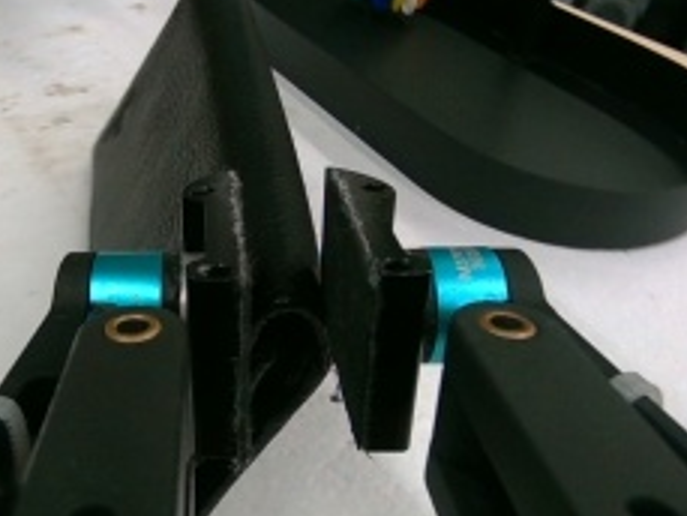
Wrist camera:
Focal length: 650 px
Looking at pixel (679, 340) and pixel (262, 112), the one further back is pixel (679, 340).
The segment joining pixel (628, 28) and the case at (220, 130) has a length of 163.2 cm.
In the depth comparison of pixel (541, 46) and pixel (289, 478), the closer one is pixel (289, 478).
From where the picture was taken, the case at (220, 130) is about 15.8 cm away.
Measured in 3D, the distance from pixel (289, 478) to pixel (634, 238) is 17.6 cm.
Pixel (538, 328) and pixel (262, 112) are 10.4 cm apart.
